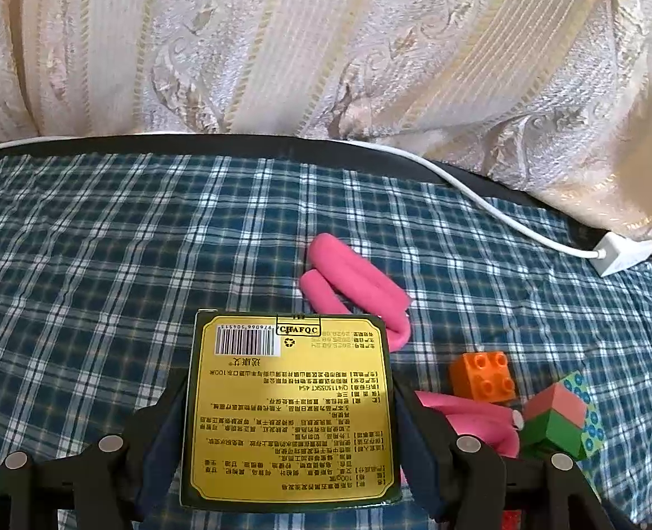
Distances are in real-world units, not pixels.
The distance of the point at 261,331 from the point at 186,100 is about 28 centimetres.
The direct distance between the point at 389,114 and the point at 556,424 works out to 27 centimetres.
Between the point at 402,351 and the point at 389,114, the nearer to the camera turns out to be the point at 402,351.
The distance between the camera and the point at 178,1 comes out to 20 centimetres.
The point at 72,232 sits 21 centimetres from the camera.
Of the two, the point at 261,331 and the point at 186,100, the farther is the point at 186,100.
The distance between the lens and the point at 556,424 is 15 centimetres.
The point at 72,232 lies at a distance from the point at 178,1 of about 20 centimetres.
